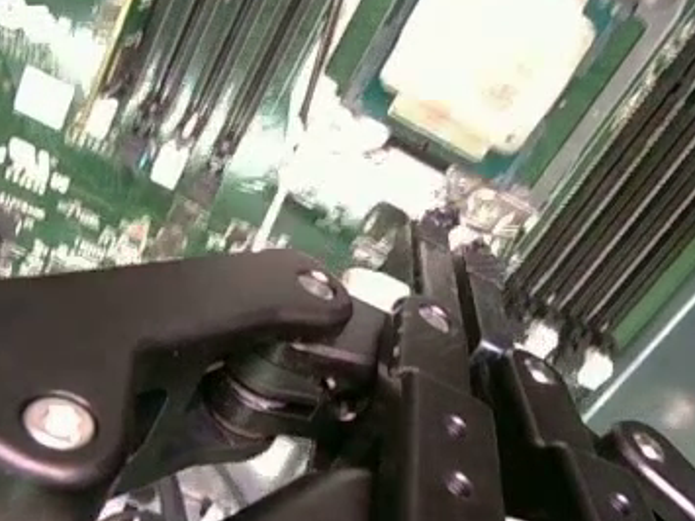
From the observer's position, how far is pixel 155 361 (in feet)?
0.297

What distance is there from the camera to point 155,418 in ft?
0.330

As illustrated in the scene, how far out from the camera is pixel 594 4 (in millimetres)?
189

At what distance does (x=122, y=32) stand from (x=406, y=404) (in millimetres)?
120

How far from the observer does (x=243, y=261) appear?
0.376ft

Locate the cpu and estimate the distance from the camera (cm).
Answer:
[490,40], 19.2 cm

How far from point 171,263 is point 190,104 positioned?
112 millimetres

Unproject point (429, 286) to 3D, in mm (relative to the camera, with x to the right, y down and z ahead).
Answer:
(15, 5, 141)

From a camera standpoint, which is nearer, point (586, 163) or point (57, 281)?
point (57, 281)

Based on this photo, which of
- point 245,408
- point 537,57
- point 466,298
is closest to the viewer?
point 245,408

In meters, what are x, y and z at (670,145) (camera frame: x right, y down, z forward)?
(0.088, -0.031, 0.208)

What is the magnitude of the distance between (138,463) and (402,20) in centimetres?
13.3

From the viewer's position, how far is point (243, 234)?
0.751ft

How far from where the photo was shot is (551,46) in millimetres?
192

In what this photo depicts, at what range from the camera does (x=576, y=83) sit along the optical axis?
0.203m

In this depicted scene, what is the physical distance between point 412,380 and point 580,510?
2.6 cm

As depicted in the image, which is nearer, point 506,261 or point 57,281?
point 57,281

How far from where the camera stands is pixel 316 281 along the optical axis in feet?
0.396
